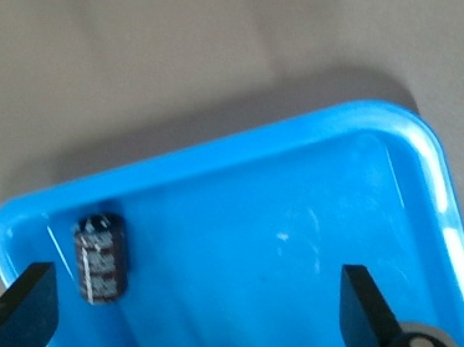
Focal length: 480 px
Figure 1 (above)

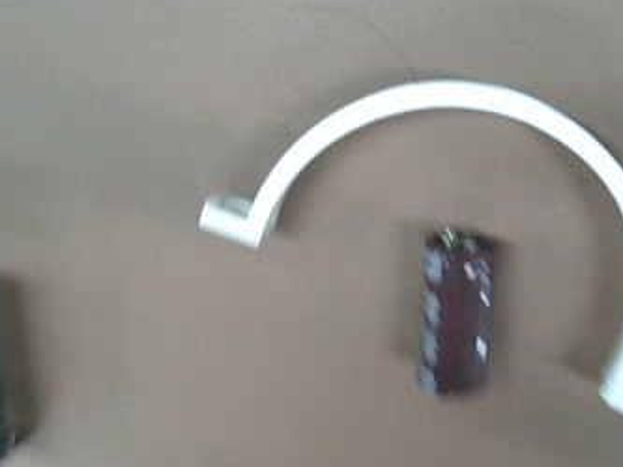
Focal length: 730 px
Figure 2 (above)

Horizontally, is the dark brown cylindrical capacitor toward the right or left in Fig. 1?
left
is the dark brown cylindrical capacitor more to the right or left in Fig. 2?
right
